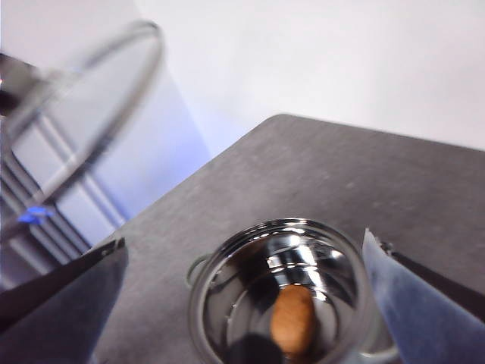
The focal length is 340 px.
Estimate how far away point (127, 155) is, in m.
1.522
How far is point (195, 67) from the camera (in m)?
1.348
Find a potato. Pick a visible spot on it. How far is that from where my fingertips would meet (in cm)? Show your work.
Where the fingertips would meet: at (248, 246), depth ≈ 13.4 cm
Potato: at (294, 318), depth ≈ 42.0 cm
Forward = object depth - fingertip depth = 42.0 - 13.4 = 28.6 cm
Right of the fingertips ≈ 5.6 cm
Down from the fingertips ≈ 14.3 cm
Total distance = √(forward² + right² + down²) = √(28.6² + 5.6² + 14.3²) = 32.5 cm
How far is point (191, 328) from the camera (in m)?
0.428
